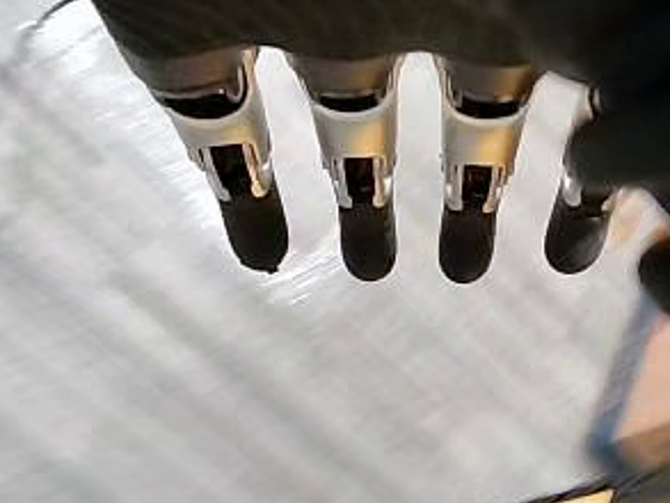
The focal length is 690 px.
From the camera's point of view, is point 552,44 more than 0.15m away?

nope

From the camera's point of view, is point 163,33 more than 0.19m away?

nope

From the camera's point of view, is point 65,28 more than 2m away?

nope

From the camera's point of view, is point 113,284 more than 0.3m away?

yep

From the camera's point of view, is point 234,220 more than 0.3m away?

nope

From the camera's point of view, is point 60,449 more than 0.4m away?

yep

